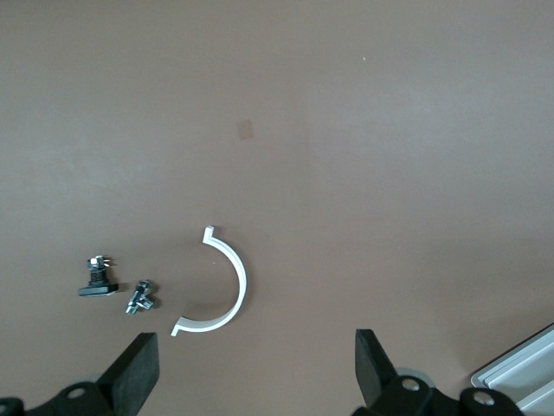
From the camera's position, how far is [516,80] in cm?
51.4

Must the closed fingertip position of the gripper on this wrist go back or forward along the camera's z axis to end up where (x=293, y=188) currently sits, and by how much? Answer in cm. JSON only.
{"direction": "forward", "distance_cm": 37.9}

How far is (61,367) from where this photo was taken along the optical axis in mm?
590

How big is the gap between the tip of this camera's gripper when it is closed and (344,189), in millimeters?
405

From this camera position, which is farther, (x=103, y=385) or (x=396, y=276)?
(x=396, y=276)

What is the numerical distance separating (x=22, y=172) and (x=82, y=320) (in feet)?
0.89

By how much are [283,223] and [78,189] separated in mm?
346

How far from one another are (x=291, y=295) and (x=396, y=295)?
6.91 inches

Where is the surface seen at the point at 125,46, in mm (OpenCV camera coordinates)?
(-245, -262, 528)

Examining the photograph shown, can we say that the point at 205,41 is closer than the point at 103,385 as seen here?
No

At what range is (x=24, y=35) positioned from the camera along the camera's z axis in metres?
0.53

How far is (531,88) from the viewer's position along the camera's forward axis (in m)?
0.51

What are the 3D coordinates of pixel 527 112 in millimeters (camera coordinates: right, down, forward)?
(386, -155, 518)

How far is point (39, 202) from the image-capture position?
1.836ft

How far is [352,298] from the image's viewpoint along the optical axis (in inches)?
22.01

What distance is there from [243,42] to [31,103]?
36.0 cm

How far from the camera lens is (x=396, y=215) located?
54.2 cm

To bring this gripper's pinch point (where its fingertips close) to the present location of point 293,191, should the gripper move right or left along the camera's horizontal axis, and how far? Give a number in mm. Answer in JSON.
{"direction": "right", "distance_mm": 33}

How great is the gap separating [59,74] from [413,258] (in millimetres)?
647

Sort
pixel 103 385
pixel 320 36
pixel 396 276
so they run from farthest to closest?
pixel 396 276, pixel 320 36, pixel 103 385

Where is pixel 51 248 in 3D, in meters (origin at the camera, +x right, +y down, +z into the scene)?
(-0.389, 0.062, 0.567)

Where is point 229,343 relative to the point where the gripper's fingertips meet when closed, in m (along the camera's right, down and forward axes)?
(-0.076, 0.164, 0.411)

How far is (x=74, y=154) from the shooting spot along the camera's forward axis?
0.55 meters

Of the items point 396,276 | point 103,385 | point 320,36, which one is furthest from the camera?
point 396,276

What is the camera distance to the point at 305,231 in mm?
550

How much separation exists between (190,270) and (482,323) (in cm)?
49.7
